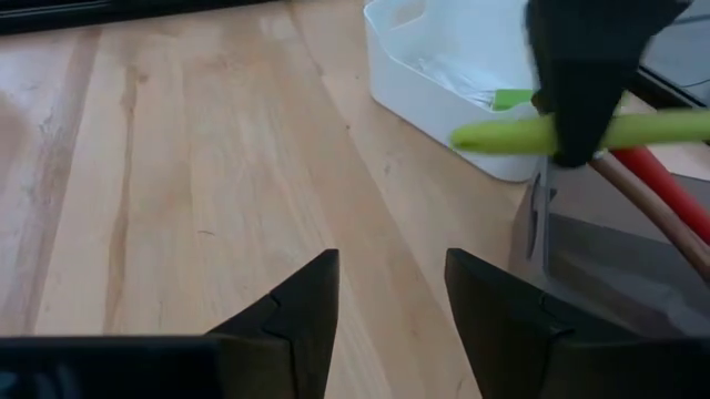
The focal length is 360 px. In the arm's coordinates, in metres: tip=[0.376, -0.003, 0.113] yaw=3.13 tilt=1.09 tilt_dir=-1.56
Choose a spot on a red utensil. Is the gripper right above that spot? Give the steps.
Red utensil: at (666, 182)
Where the gripper would land: (383, 378)
Error right in the image ≈ 0.155 m
Error up in the image ≈ 0.078 m
Image right, in the arm's axes = (cos(yaw), sin(yaw)) = (cos(3.13), sin(3.13)) = (-1.000, 0.012)
Image up, in the arm's axes = (-sin(yaw), cos(yaw)) = (-0.012, -1.000)
Move = error right × image right + error up × image up = 0.155 × (-1.000, 0.012) + 0.078 × (-0.012, -1.000) = (-0.156, -0.076) m
New position = tip + move = (0.376, -0.003) + (-0.156, -0.076) = (0.220, -0.079) m
Length of the move = √((-0.156)² + (-0.076)²) = 0.174 m
Lined up (within 0.02 m)? 0.174 ≥ 0.02, so no
